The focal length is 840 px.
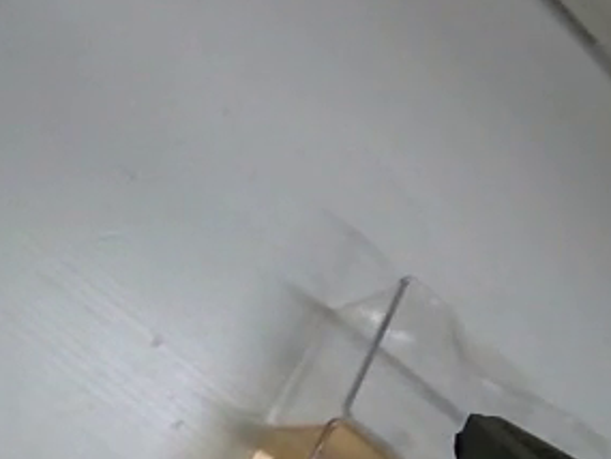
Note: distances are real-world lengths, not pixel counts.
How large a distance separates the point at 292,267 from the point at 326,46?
127 mm

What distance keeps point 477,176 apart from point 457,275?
0.208ft

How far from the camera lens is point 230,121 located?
439 mm

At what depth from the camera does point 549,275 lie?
534 millimetres

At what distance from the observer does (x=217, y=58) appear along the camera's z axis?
0.443 metres

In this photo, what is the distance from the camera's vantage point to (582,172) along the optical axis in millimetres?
565

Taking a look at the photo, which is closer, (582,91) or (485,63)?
(485,63)

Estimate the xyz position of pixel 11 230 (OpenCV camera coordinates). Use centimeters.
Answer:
(-13.1, 0.0, 37.0)

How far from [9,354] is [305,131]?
0.197 meters

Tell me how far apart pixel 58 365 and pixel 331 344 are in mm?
146

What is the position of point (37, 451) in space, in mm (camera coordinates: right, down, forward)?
(-119, 98, 355)

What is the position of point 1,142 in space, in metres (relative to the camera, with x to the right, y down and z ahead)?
(-0.137, -0.039, 0.376)

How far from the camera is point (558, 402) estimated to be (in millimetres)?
518

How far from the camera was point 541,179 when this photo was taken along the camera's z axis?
54.6cm

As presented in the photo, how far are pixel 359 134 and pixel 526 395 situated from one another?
185mm

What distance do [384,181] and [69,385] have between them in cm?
21.2

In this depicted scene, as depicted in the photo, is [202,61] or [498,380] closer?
[202,61]

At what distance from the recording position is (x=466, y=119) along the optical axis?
52.3 centimetres

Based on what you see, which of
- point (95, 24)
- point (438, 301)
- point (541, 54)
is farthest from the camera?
point (541, 54)

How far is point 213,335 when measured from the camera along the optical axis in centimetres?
40.9

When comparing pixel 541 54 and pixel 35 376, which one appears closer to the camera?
pixel 35 376

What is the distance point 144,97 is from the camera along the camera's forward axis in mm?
417

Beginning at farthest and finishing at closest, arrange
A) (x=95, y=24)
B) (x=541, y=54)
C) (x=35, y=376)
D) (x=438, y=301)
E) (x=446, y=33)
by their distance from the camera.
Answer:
1. (x=541, y=54)
2. (x=446, y=33)
3. (x=438, y=301)
4. (x=95, y=24)
5. (x=35, y=376)
